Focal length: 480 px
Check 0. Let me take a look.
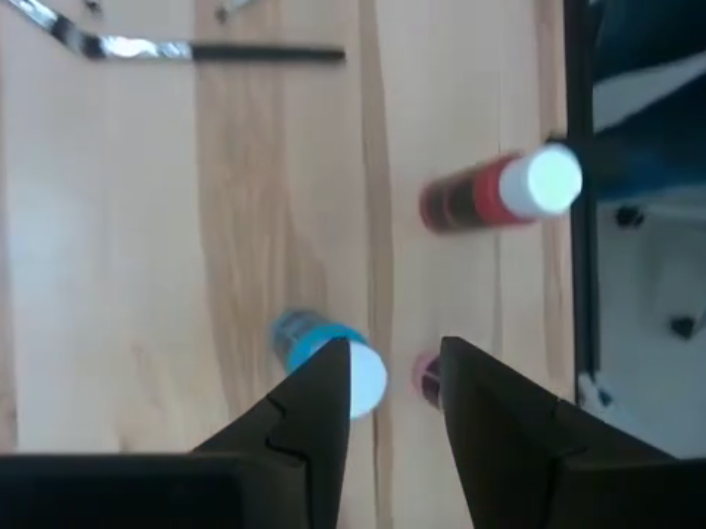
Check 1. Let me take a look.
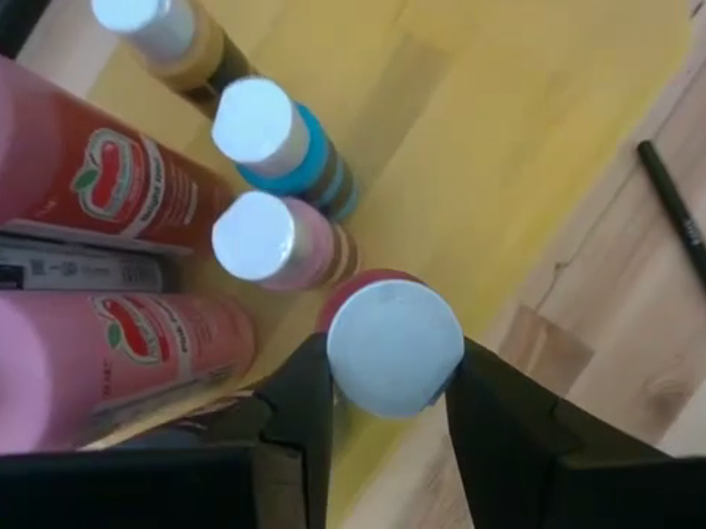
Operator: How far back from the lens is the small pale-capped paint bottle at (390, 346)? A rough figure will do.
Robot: 93 millimeters from the camera.
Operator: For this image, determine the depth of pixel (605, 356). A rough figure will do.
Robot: I'd say 216 millimeters.
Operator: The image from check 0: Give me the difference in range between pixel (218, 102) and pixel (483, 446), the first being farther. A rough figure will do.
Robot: It's 172 millimeters deeper.
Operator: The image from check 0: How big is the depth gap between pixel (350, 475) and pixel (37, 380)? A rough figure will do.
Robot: 43 millimeters more distance.
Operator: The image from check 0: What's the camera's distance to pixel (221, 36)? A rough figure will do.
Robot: Close to 253 millimeters.
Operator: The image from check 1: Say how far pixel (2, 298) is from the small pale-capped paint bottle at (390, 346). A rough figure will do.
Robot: About 97 millimeters apart.
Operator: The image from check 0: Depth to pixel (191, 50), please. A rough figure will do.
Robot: 248 millimeters or so.
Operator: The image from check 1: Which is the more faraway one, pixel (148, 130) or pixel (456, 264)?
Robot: Pixel (148, 130) sits farther back.
